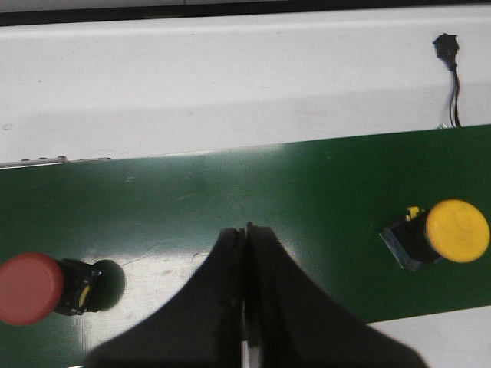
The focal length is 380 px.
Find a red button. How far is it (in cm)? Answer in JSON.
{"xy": [31, 276], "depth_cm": 21.1}
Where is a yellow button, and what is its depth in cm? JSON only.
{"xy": [457, 229], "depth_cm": 22.8}
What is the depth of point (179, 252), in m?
0.28
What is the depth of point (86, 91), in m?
0.39
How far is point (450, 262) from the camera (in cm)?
29.2
